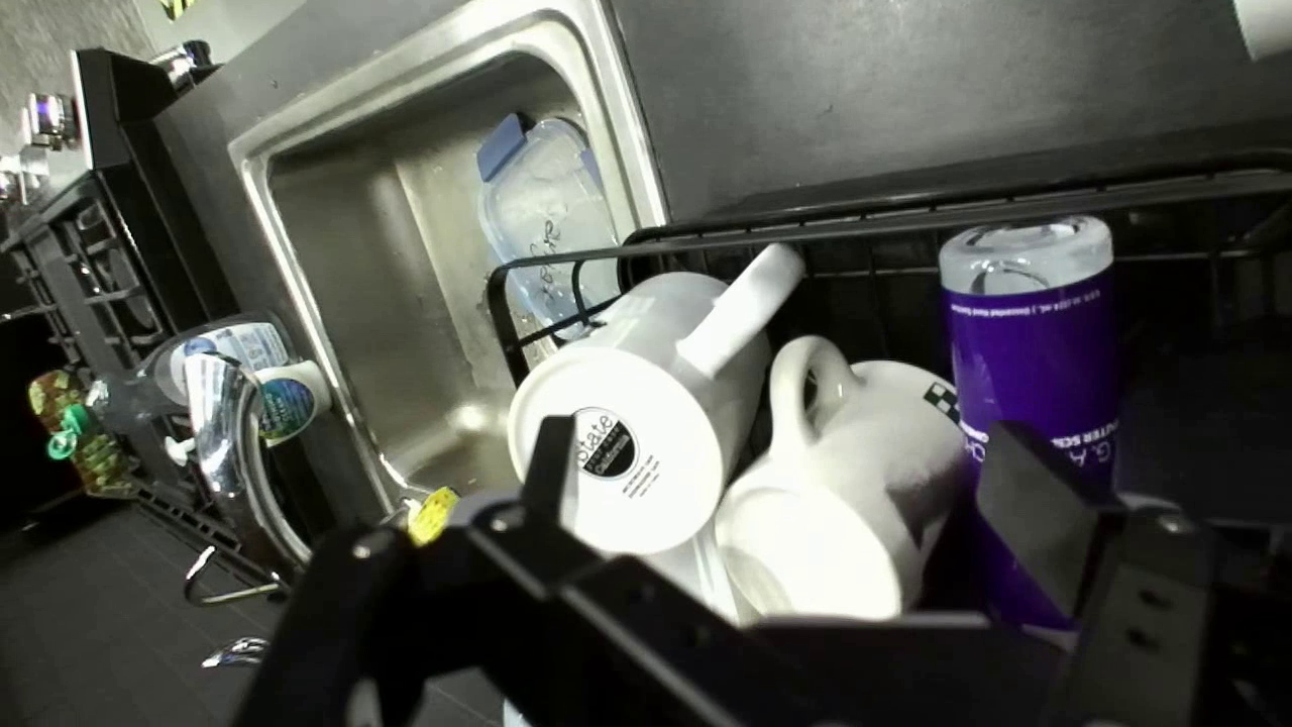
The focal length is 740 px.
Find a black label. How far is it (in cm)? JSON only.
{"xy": [614, 451], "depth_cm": 29.1}
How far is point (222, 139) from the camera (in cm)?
74.8
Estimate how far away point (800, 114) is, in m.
0.35
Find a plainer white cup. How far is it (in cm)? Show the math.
Location: (858, 475)
Edges: (752, 464), (940, 535)
Size in pixels = sqrt((940 - 752)^2 + (535 - 464)^2) = 201 px
Actual size ≈ 7.1 cm
Depth = focal length * actual size / size in pixels = 740 * 7.1 / 201 = 26.1 cm
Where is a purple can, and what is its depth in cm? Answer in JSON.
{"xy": [1034, 342], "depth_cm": 22.5}
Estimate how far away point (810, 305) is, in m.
0.34
